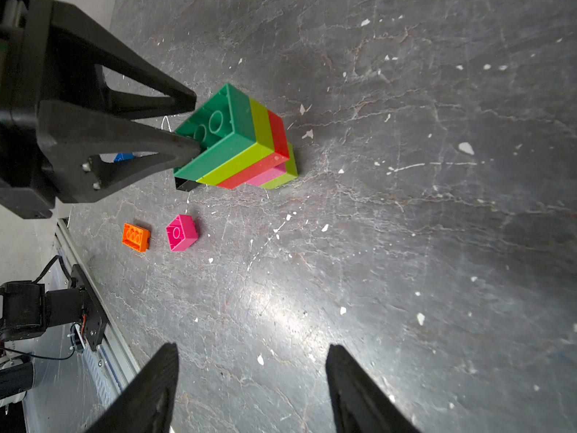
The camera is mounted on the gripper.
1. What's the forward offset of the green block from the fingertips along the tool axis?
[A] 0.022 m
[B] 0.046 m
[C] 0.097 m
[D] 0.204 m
C
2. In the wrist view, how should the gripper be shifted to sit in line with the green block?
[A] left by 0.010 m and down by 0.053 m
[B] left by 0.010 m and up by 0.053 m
B
